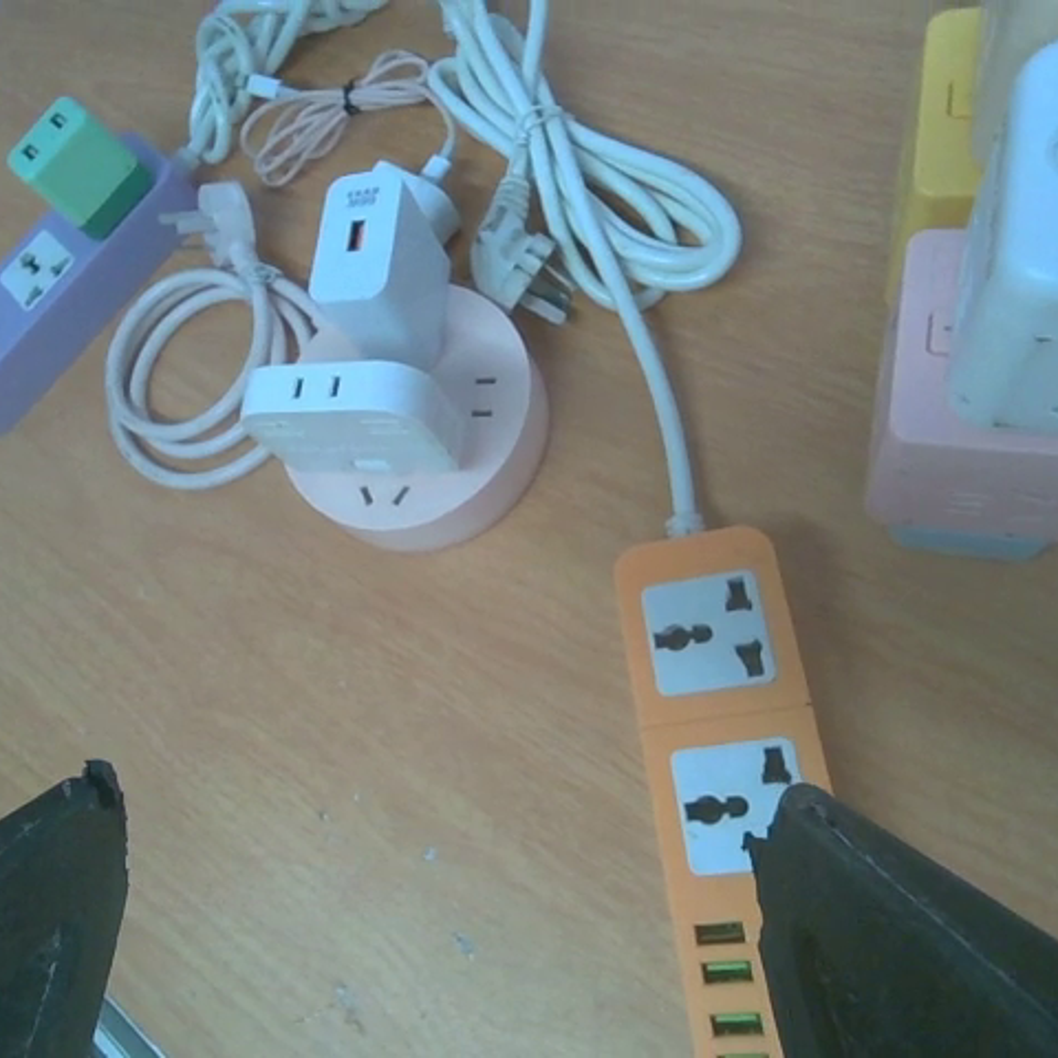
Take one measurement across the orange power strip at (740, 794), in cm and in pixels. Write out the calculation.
True size: about 4.7 cm
Edge pixels: (655, 809), (827, 780)
Size in pixels = sqrt((827 - 655)^2 + (809 - 780)^2) = 174 px
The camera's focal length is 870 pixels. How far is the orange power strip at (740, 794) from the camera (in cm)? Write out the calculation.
Depth = focal length * true size / size in pixels = 870 * 4.7 / 174 = 23.5 cm
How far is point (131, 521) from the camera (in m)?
0.382
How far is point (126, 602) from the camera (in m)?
0.368
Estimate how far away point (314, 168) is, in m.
0.410
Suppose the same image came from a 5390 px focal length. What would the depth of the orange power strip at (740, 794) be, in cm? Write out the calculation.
Depth = focal length * true size / size in pixels = 5390 * 4.7 / 174 = 145.6 cm
